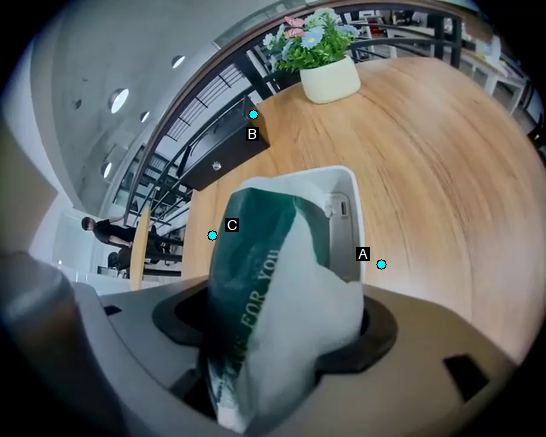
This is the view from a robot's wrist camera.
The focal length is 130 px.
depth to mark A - 11.0 cm
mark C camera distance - 26.9 cm
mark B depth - 24.0 cm
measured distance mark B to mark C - 28.2 cm
